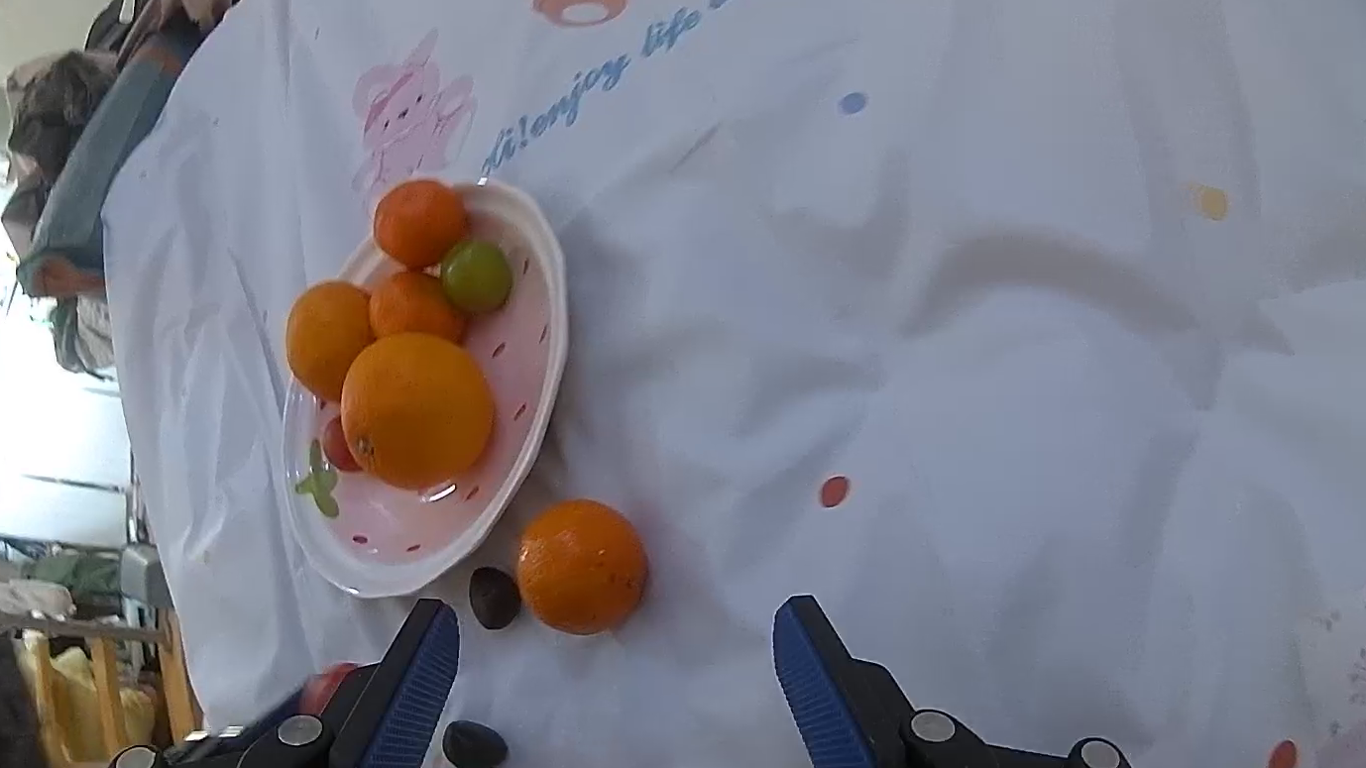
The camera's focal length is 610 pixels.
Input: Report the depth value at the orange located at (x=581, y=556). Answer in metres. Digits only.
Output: 0.181
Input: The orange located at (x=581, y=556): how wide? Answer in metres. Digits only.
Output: 0.041
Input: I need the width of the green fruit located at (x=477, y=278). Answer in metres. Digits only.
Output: 0.030
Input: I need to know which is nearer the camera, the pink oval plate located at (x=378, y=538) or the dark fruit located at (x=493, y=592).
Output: dark fruit
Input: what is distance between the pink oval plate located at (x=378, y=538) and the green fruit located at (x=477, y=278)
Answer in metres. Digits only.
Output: 0.127
